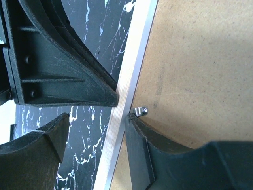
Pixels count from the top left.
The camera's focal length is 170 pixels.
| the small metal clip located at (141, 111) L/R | right |
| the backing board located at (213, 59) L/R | right |
